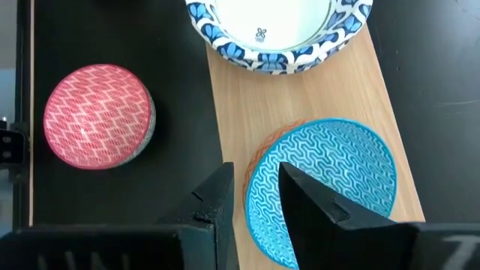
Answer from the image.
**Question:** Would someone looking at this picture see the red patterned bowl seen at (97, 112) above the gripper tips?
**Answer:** Yes.

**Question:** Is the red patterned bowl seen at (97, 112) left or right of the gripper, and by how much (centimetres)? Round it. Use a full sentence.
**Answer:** The lateral move that lines the hand up with the red patterned bowl seen at (97, 112) is 19 centimetres left.

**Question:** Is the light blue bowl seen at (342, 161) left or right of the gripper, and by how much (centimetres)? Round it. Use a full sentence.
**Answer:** The lateral move that lines the hand up with the light blue bowl seen at (342, 161) is 8 centimetres right.

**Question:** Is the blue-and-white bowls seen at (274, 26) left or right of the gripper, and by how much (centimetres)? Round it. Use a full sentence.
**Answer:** The lateral move that lines the hand up with the blue-and-white bowls seen at (274, 26) is 3 centimetres right.

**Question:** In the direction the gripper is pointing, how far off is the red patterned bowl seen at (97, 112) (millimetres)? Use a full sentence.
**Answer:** For the fingertips to be even with the red patterned bowl seen at (97, 112), the arm must advance 207 millimetres.

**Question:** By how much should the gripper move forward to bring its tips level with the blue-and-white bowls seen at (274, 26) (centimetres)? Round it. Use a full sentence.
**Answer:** To be level with the blue-and-white bowls seen at (274, 26), the gripper must still advance 19 centimetres.

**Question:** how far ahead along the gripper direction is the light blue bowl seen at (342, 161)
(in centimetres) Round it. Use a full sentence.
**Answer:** The approach-axis offset between the TCP and the light blue bowl seen at (342, 161) is 10 centimetres.

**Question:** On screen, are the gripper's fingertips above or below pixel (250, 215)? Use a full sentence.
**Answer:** In the shot, the gripper's fingertips are above pixel (250, 215).

